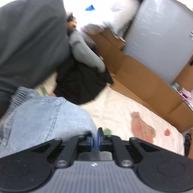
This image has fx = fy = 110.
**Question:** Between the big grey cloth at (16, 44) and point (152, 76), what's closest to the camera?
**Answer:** big grey cloth at (16, 44)

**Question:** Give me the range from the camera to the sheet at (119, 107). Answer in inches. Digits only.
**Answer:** 24.1

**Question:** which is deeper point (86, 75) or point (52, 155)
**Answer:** point (86, 75)

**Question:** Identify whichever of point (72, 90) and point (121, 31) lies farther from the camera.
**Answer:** point (121, 31)

